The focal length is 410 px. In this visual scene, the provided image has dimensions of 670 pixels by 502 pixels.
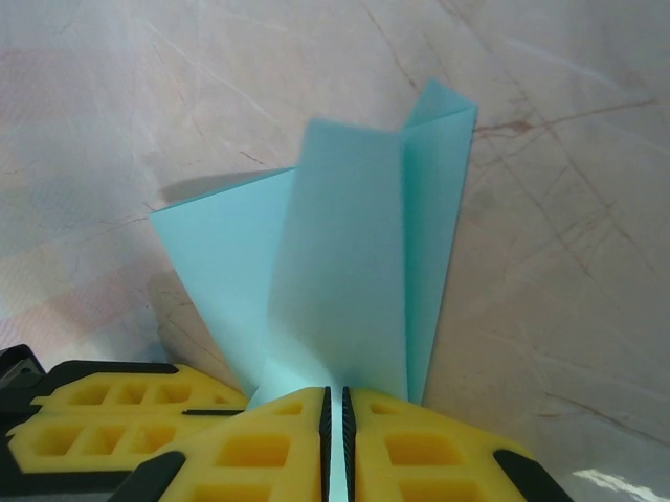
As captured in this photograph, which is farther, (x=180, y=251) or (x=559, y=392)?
(x=180, y=251)

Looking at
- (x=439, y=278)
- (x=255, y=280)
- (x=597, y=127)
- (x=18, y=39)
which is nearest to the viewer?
(x=597, y=127)

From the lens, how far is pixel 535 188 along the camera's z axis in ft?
0.187

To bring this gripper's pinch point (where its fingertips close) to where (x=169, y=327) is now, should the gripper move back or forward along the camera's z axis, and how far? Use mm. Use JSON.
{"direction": "forward", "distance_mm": 47}

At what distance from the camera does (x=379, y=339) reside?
0.269ft

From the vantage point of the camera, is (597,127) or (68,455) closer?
(597,127)

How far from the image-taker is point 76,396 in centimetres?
12.2

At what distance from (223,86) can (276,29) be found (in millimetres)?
18

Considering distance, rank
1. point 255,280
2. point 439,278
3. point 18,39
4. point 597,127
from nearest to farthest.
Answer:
point 597,127, point 439,278, point 255,280, point 18,39

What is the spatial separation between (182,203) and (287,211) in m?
0.037

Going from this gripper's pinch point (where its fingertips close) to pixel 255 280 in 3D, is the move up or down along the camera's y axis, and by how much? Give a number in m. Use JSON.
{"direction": "up", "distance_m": 0.028}

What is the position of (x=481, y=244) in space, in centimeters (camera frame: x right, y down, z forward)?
(2.4, -0.1, 6.5)

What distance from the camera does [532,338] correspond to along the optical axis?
0.216 feet

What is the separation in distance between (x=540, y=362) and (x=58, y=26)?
139mm

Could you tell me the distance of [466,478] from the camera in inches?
2.20

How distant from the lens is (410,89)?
62mm

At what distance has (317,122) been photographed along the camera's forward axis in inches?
2.89

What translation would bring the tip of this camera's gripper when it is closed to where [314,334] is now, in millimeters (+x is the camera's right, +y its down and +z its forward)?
(-5, -17, 0)

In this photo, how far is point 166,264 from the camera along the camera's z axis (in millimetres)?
124

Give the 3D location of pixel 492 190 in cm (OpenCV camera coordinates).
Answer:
(2.4, -0.9, 6.0)

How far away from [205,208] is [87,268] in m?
0.091

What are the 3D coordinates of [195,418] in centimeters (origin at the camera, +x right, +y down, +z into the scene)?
(-3.8, 4.7, 11.5)

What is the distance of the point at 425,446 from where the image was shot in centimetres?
7.0

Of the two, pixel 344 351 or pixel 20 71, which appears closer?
pixel 344 351

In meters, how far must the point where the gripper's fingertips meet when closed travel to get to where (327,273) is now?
0.032

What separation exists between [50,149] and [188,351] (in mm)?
84
